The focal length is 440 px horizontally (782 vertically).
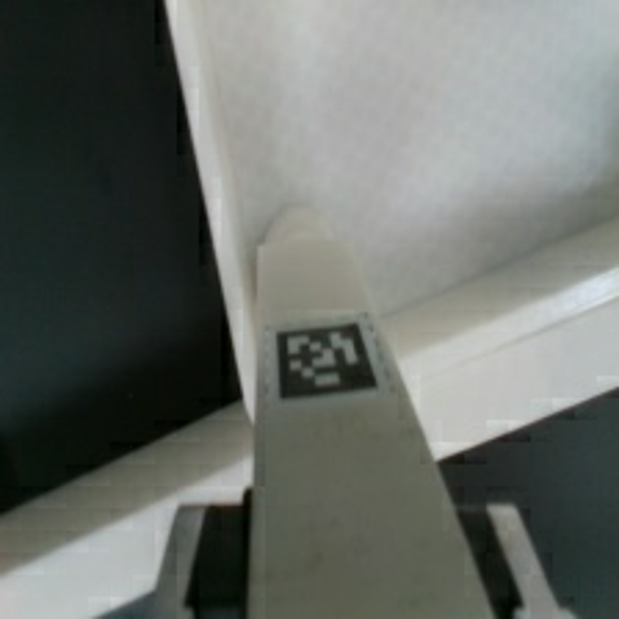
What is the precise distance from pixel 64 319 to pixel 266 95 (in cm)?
9.7

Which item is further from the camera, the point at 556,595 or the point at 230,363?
the point at 556,595

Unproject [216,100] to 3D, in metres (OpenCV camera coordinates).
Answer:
(-0.035, -0.041, 0.158)

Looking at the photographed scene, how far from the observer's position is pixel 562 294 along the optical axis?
0.161 meters

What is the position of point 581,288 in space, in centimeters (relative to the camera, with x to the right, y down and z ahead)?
(9.8, -0.3, 16.1)

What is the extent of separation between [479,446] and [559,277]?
5.8 centimetres

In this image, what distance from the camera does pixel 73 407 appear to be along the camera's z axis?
18.6cm

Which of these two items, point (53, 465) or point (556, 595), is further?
point (556, 595)

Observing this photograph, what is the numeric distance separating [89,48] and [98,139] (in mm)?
18

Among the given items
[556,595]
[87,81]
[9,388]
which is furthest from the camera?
[556,595]

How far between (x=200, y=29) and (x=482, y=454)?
15.8 cm

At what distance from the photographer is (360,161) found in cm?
17.2

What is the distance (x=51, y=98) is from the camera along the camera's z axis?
6.38 inches

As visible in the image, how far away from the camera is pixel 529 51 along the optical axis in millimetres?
168

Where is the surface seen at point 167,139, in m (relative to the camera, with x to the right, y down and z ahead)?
(-0.056, -0.036, 0.168)

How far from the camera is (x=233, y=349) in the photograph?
186 mm

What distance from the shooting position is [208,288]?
0.592 ft

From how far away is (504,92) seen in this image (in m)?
0.171

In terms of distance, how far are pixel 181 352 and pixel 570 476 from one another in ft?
0.604

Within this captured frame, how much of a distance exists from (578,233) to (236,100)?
0.473ft

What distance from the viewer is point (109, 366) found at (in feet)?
0.602

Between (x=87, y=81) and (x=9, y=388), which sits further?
(x=9, y=388)

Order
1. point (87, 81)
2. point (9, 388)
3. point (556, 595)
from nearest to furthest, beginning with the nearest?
point (87, 81), point (9, 388), point (556, 595)
